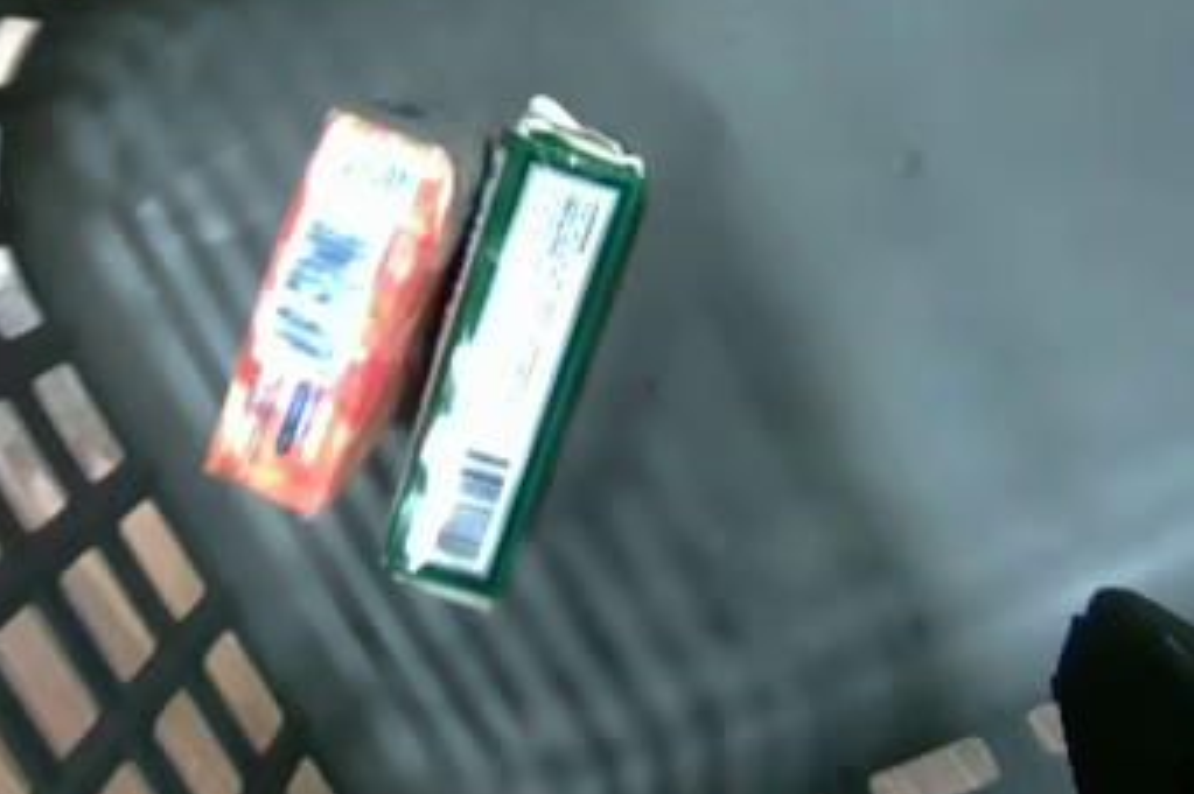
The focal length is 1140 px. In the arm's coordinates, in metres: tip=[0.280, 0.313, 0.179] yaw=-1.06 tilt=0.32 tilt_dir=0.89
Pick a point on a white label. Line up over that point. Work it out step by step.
White label: pixel (505, 365)
Going straight down, the gripper lands at: (578, 332)
Gap right in the picture ≈ -0.014 m
Gap up in the picture ≈ -0.006 m
Picture right, in the arm's axes = (cos(yaw), sin(yaw)) = (cos(-1.06), sin(-1.06)) = (0.489, -0.872)
Picture up, in the arm's axes = (-sin(yaw), cos(yaw)) = (0.872, 0.489)
Move = gap right × picture right + gap up × picture up = -0.014 × (0.489, -0.872) + (-0.006) × (0.872, 0.489) = (-0.012, 0.009) m
Target = tip + move = (0.280, 0.313) + (-0.012, 0.009) = (0.268, 0.322) m
Distance to move = √((-0.012)² + 0.009²) = 0.015 m
Lined up already (within 0.02 m)? 0.015 < 0.02, so yes
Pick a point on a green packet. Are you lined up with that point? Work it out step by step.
Green packet: pixel (558, 208)
Going straight down, the gripper lands at: (578, 332)
Gap right in the picture ≈ -0.005 m
Gap up in the picture ≈ 0.024 m
Picture right, in the arm's axes = (cos(yaw), sin(yaw)) = (cos(-1.06), sin(-1.06)) = (0.489, -0.872)
Picture up, in the arm's axes = (-sin(yaw), cos(yaw)) = (0.872, 0.489)
Move = gap right × picture right + gap up × picture up = -0.005 × (0.489, -0.872) + 0.024 × (0.872, 0.489) = (0.018, 0.016) m
Target = tip + move = (0.280, 0.313) + (0.018, 0.016) = (0.298, 0.329) m
Distance to move = √(0.018² + 0.016²) = 0.024 m
Lined up (within 0.02 m)? 0.024 ≥ 0.02, so no
